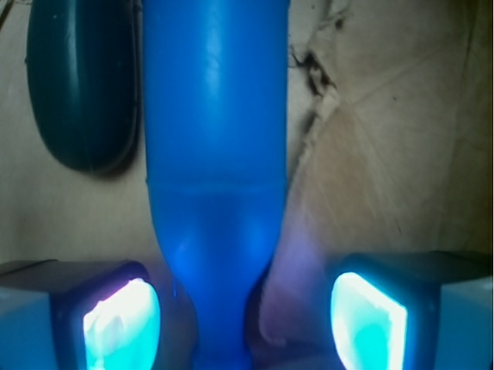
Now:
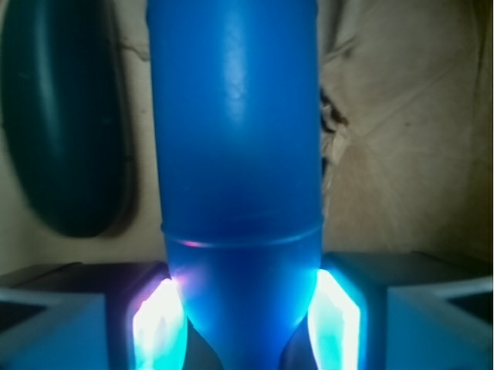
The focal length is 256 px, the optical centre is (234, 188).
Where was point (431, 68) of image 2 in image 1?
[420, 48]
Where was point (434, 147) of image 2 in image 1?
[419, 122]
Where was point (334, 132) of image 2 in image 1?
[323, 94]
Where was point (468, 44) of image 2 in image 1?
[457, 29]
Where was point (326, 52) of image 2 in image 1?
[320, 19]
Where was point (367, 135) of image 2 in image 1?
[356, 104]
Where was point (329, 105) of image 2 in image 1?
[319, 71]
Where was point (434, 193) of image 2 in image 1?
[418, 165]
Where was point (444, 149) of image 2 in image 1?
[430, 124]
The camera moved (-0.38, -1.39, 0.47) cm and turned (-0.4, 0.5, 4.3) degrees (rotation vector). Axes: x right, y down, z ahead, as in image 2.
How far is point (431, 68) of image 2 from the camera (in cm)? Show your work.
In image 1: (420, 48)
Lens distortion: too large to triangulate
Estimated depth: about 7.0 cm
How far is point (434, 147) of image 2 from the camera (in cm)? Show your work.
In image 1: (419, 122)
Lens distortion: too large to triangulate
Estimated depth: about 7.4 cm
